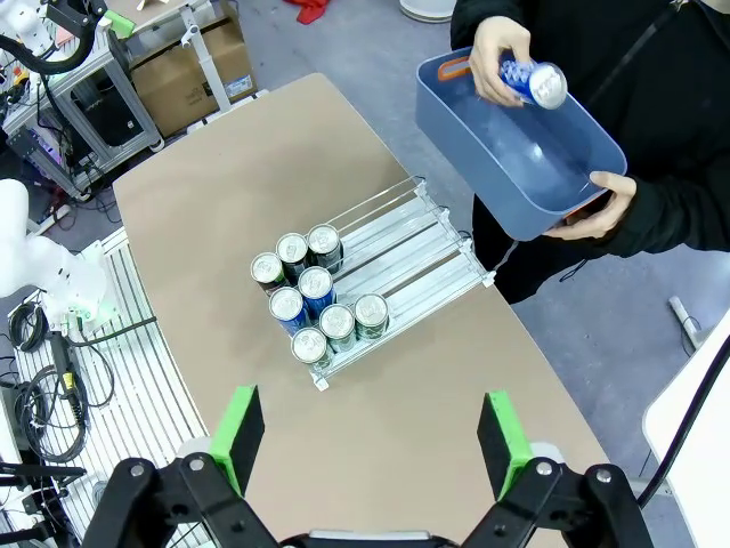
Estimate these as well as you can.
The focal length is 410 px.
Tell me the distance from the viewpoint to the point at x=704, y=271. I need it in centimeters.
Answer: Roughly 169.3 centimeters.
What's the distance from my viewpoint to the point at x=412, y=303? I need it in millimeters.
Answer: Its depth is about 739 millimeters.
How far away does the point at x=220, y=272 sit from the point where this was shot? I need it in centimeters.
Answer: 77.4 centimeters from the camera.
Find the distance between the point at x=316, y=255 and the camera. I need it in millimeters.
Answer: It's 658 millimeters away.
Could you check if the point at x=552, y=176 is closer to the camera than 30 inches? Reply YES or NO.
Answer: YES
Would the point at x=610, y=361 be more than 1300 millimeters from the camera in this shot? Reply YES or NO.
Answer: YES
